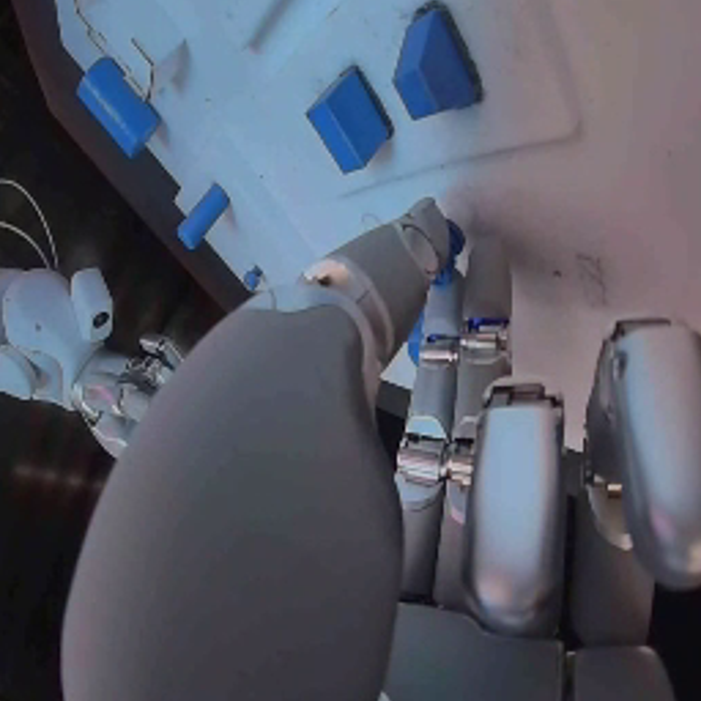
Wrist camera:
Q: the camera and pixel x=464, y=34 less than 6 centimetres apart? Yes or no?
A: no
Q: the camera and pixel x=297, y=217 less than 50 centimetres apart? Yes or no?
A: yes
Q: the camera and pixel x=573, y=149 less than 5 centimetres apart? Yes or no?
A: no
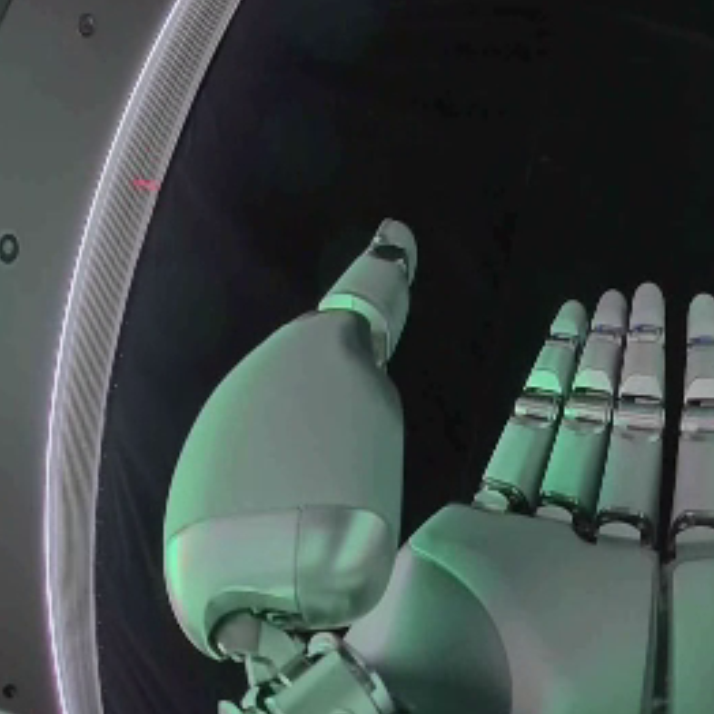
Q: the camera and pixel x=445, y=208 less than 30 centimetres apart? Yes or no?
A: no
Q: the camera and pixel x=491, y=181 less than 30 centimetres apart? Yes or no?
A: no
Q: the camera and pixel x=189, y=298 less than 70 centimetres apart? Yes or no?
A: no
